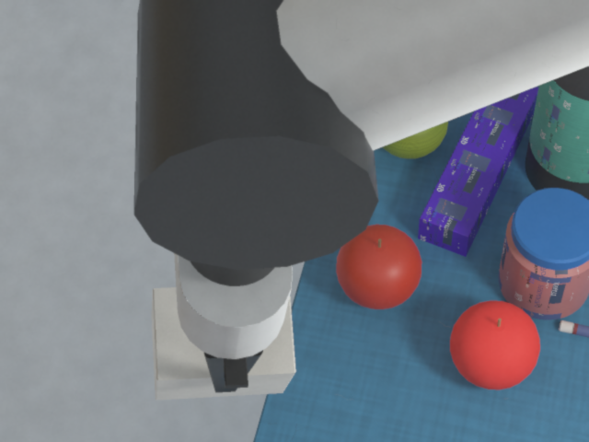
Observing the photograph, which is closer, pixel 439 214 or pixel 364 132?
pixel 364 132

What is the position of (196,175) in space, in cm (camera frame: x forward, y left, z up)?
(53.3, 3.9, 1.8)

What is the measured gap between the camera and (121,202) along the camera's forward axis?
196.2 cm

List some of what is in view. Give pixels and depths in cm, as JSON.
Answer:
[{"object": "jar", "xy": [547, 254], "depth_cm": 107.8}]

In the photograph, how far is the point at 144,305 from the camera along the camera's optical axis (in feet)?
6.131

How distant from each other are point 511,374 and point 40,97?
46.57 inches

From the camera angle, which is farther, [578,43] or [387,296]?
[387,296]

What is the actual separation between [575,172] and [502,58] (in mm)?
671

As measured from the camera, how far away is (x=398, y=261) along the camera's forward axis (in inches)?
44.11

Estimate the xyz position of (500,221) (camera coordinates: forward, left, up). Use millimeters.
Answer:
(1212, -185, 0)

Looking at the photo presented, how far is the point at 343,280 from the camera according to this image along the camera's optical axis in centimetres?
113.6

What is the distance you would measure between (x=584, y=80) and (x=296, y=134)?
0.602 m

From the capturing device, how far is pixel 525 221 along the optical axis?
3.595 ft

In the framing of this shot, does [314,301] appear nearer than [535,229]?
No

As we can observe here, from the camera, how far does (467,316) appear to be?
1.097 metres

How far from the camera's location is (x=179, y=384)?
0.812 m

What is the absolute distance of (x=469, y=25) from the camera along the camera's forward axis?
0.515 m

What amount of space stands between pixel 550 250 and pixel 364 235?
156mm
